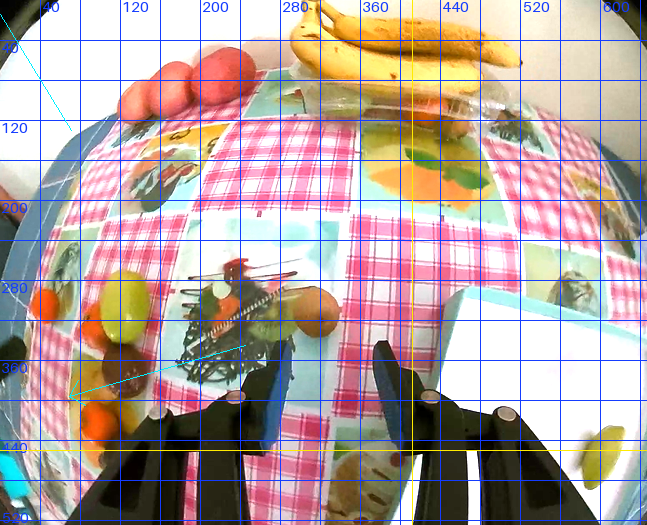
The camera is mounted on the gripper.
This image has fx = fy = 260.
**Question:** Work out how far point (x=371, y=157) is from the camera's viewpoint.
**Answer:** ~189 mm.

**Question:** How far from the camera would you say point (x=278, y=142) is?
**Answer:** ~206 mm.

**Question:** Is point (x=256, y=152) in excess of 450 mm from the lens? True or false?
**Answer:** False.

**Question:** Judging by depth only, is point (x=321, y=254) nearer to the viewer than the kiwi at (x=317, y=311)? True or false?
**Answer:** False.

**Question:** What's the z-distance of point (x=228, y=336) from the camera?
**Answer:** ~148 mm.

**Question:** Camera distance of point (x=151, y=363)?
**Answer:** ~144 mm.

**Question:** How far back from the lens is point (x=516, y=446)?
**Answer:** ~43 mm.

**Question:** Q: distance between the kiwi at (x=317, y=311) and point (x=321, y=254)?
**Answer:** ~41 mm.

